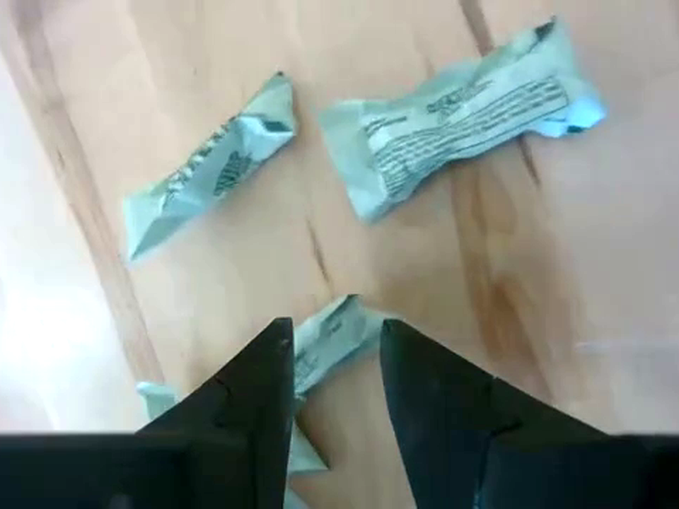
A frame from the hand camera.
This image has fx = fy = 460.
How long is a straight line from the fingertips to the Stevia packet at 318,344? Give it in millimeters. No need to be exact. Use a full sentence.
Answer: From the fingertips, the distance to the Stevia packet at 318,344 comes to 11 mm.
